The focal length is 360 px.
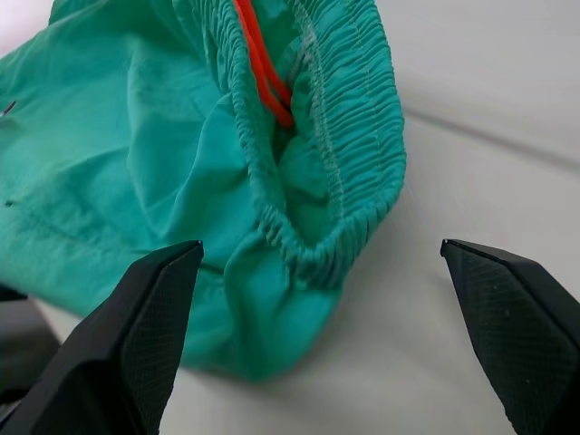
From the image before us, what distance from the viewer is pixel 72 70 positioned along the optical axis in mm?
220

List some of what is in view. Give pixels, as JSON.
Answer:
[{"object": "orange drawstring", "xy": [257, 67]}]

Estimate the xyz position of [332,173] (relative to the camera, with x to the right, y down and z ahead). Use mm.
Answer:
(14, -14, 110)

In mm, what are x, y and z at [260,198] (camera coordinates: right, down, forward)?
(-7, -5, 102)

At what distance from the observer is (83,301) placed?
0.131 metres

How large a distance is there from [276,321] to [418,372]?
4.1 cm

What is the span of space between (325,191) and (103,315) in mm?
74

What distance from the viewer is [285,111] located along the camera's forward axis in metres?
0.152

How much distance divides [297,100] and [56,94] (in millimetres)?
166

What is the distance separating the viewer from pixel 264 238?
10.6 centimetres

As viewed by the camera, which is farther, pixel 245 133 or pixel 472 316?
pixel 245 133

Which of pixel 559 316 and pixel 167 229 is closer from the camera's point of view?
pixel 559 316

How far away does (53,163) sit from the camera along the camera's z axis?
0.567ft

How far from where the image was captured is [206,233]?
0.125 meters

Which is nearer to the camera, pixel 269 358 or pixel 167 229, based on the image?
pixel 269 358

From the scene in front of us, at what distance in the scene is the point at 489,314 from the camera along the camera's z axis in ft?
0.261

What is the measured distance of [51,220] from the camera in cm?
15.2

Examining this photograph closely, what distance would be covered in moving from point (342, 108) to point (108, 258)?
0.337 feet
